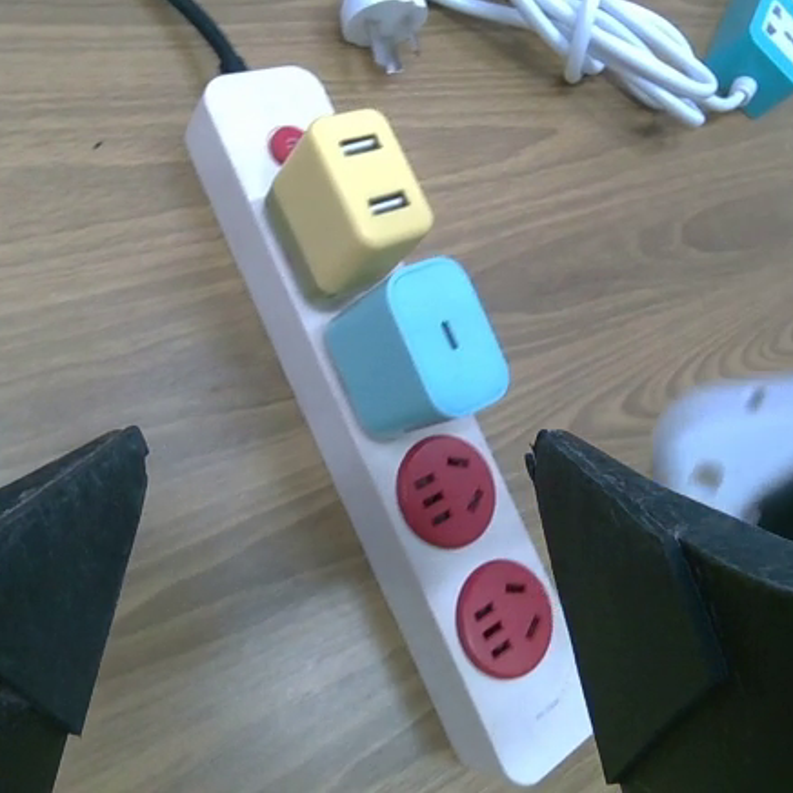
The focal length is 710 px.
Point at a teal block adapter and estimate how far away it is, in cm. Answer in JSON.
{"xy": [417, 355], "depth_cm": 18.4}
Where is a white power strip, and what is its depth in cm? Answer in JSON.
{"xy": [513, 728], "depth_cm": 22.1}
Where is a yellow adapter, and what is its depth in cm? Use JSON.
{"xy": [348, 202], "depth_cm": 18.7}
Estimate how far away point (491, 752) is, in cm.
21.8
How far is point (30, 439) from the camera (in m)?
0.209
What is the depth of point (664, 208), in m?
0.363
